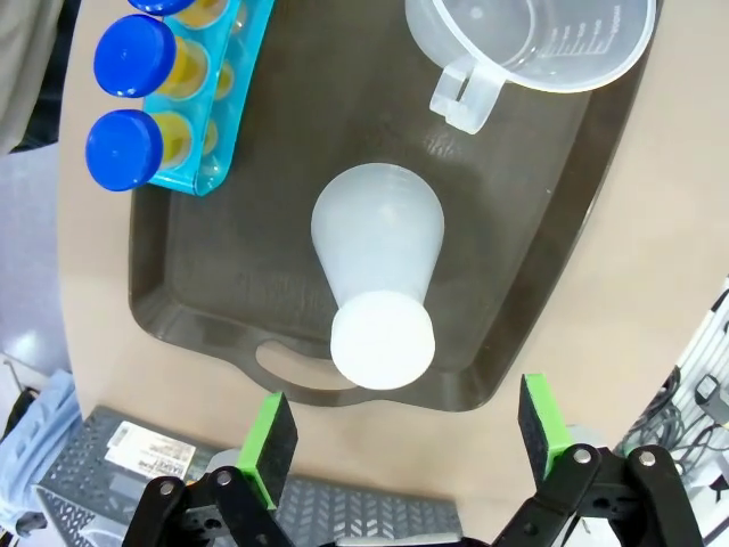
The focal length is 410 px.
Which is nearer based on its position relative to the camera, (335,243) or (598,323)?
(335,243)

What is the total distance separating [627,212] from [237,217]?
28.6 cm

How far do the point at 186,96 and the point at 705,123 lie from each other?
36.4 cm

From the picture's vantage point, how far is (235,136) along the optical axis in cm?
23.4

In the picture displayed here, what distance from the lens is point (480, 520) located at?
17.55 inches

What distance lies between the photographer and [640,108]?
9.19 inches

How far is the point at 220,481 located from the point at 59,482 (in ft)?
1.046

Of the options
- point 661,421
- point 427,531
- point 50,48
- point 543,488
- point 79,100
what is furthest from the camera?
point 661,421

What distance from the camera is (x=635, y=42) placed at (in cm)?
11.7

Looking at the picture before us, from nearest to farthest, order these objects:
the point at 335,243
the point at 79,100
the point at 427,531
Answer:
the point at 335,243 → the point at 79,100 → the point at 427,531

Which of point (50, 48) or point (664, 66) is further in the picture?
point (50, 48)

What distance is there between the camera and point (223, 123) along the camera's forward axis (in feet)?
0.699

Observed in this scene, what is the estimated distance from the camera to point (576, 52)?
0.159 m

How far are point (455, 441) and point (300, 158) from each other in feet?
0.958

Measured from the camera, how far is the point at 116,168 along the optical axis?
0.141 meters

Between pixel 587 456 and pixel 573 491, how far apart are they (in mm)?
14

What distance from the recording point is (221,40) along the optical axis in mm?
169

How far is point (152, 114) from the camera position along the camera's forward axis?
0.579ft

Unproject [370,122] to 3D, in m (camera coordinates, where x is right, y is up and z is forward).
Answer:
(0.002, 0.097, 0.243)

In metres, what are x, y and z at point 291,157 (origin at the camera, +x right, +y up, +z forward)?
(-0.049, 0.078, 0.253)

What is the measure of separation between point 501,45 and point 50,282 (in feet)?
5.794

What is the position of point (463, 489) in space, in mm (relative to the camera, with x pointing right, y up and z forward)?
(106, -233, 413)

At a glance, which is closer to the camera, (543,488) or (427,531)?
(543,488)
